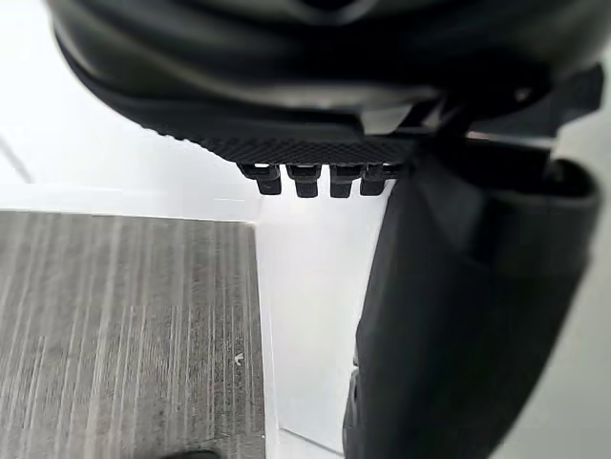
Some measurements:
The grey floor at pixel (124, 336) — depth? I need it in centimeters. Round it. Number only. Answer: 51
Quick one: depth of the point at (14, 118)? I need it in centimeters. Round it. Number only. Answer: 35
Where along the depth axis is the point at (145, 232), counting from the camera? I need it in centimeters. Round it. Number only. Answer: 59
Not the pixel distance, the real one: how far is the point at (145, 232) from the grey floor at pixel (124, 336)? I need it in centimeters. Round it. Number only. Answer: 21
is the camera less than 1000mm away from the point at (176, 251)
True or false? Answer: true
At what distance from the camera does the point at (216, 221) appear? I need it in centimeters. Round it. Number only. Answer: 66
